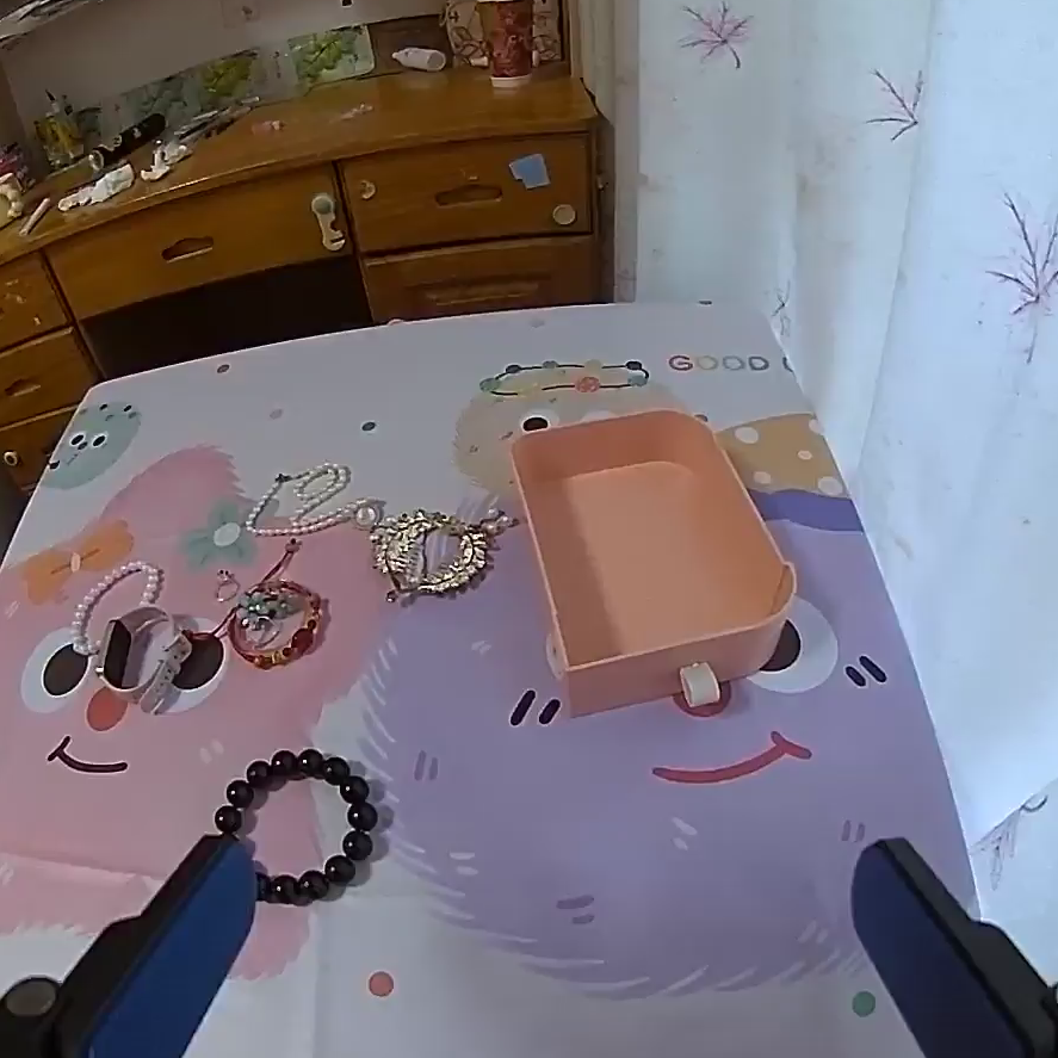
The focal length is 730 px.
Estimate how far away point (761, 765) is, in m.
0.37
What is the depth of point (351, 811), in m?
0.35
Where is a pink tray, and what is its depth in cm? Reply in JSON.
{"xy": [667, 577], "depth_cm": 43.2}
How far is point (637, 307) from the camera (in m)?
0.60
